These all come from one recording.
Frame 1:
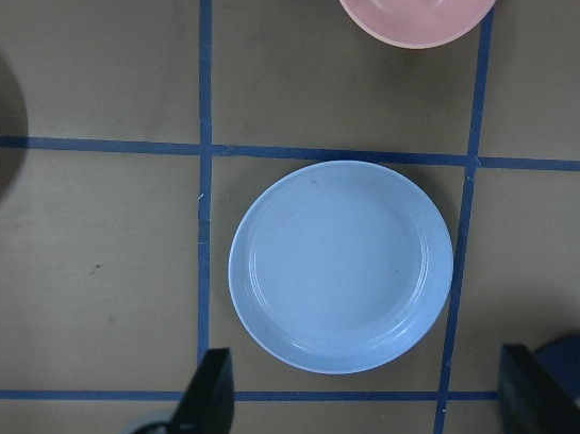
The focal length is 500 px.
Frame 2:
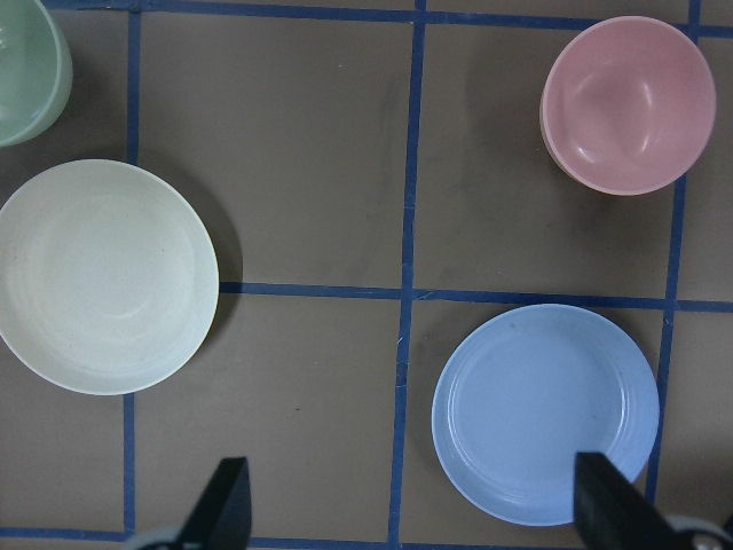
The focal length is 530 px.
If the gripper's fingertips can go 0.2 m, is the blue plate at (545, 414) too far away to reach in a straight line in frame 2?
yes
